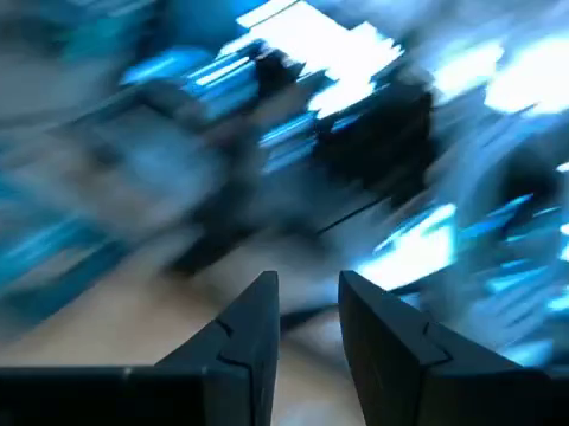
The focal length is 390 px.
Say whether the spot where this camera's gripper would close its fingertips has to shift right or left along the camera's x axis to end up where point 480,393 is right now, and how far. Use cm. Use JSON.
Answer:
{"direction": "right", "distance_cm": 1.7}

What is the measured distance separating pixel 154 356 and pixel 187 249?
0.220 meters

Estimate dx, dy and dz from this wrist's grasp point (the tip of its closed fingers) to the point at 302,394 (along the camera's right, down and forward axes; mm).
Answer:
(19, 233, 421)

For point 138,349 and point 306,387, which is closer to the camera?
point 138,349

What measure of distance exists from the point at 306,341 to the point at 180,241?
268 millimetres

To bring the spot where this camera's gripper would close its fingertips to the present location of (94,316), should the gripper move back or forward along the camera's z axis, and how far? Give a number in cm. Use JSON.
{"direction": "forward", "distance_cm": 33.8}

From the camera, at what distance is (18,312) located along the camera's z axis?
395 millimetres

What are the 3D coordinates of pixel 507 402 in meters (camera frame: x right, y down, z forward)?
(0.024, 0.020, 0.041)

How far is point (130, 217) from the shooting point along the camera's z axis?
61.8 centimetres

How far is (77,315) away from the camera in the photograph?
17.12 inches

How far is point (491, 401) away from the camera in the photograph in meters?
0.044

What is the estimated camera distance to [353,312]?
0.090 meters

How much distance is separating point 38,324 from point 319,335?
428 millimetres

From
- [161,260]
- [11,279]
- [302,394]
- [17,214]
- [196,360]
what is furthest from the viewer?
[161,260]

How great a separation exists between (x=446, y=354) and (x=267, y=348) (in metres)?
0.032

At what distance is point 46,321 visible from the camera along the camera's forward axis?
1.335 ft

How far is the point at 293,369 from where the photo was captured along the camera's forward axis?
0.562 m

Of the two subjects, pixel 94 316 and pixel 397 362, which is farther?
pixel 94 316

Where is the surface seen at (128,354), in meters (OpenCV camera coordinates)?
(-0.179, 0.163, 0.431)

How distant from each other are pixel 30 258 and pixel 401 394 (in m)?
0.489

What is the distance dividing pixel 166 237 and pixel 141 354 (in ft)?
0.775

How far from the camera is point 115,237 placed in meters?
0.553

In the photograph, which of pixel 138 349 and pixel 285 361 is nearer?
pixel 138 349

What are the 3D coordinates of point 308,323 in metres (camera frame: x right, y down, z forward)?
(0.041, 0.187, 0.648)

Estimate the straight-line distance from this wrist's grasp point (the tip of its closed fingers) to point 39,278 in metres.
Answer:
0.432

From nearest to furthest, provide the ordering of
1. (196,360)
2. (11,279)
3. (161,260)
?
1. (196,360)
2. (11,279)
3. (161,260)

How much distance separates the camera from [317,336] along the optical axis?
0.659m
